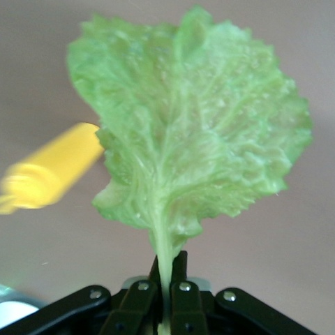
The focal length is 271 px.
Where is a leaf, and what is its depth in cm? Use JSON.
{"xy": [190, 132], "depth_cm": 13.9}
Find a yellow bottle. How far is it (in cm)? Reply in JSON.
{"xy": [46, 175], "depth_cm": 26.0}
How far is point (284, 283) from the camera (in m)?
0.472
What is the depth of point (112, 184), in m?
0.154
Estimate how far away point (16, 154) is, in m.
0.411
